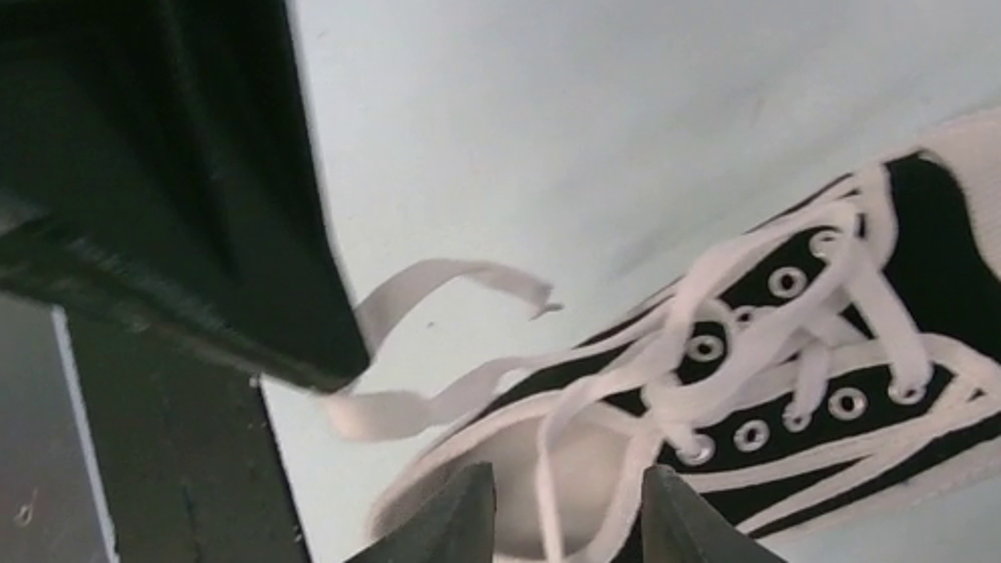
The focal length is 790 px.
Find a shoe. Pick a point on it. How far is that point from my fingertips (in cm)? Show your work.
Where the fingertips would meet: at (565, 479), depth ≈ 14.9 cm
Shoe: at (895, 340), depth ≈ 20.0 cm
Ahead = object depth - fingertip depth = 20.0 - 14.9 = 5.1 cm
Right of the fingertips ≈ 8.4 cm
Down from the fingertips ≈ -2.9 cm
Straight-line distance = sqrt(ahead^2 + right^2 + down^2) = sqrt(5.1^2 + 8.4^2 + (-2.9)^2) = 10.2 cm
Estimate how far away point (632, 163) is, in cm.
29.6
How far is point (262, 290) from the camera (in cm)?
14.6
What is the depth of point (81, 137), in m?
0.117
